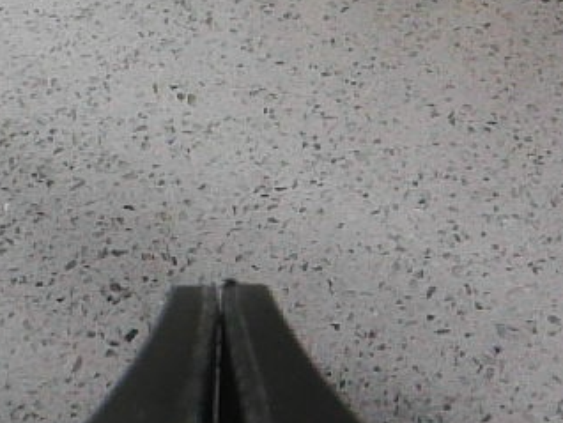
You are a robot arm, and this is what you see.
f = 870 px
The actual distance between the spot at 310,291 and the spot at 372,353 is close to 2.3 centimeters.
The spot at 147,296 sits 23.7 centimeters from the camera.
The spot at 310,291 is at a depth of 24.3 centimeters.
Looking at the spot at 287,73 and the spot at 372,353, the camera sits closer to the spot at 372,353.
